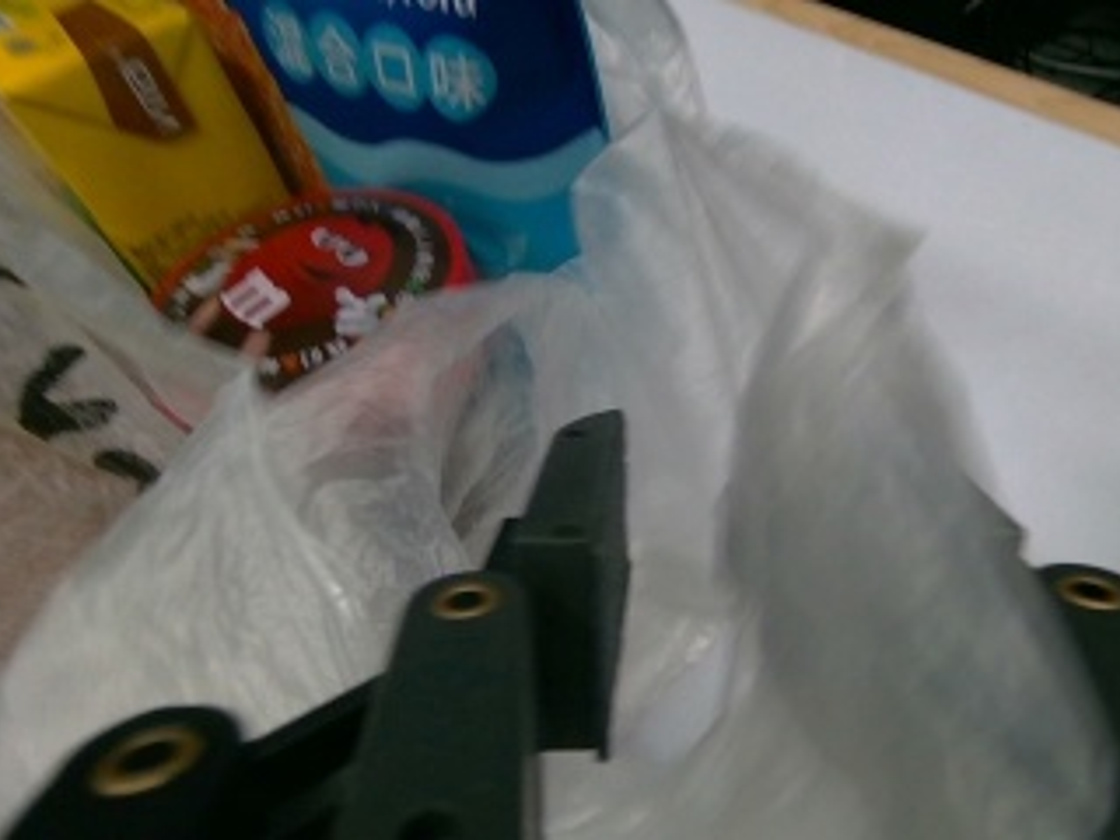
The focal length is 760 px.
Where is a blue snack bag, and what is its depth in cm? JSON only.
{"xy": [442, 89], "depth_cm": 15.0}
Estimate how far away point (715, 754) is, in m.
0.158
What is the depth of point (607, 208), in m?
0.172
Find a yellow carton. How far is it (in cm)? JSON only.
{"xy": [103, 75], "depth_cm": 15.1}
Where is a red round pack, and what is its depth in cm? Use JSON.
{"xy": [299, 281], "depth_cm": 14.7}
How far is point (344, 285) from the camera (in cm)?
14.6
